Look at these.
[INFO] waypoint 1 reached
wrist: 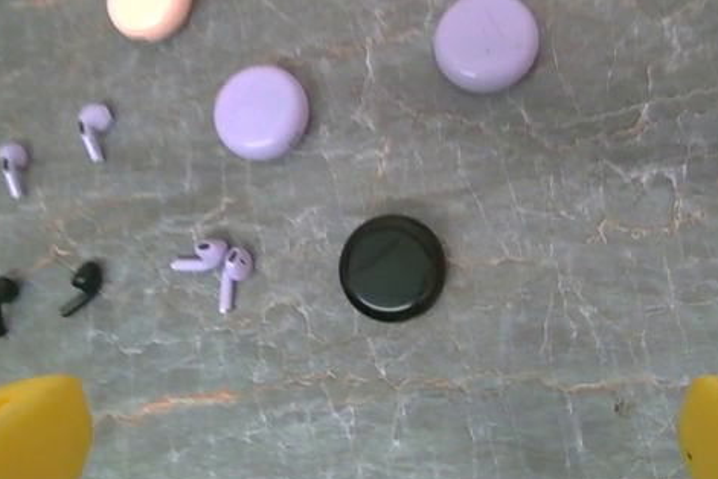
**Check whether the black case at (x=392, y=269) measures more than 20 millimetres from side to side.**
yep

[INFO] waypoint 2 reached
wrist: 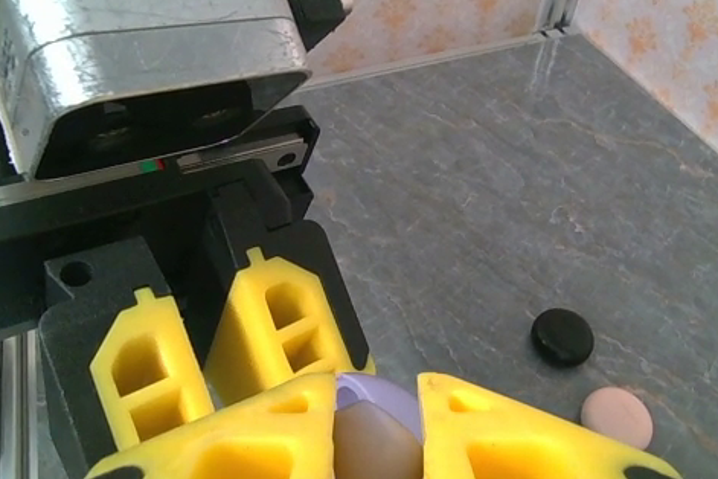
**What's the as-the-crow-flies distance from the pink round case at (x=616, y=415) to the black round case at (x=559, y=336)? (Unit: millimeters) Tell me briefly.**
I get 70 millimetres.

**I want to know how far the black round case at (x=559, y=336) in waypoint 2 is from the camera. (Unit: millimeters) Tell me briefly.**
It's about 472 millimetres away.

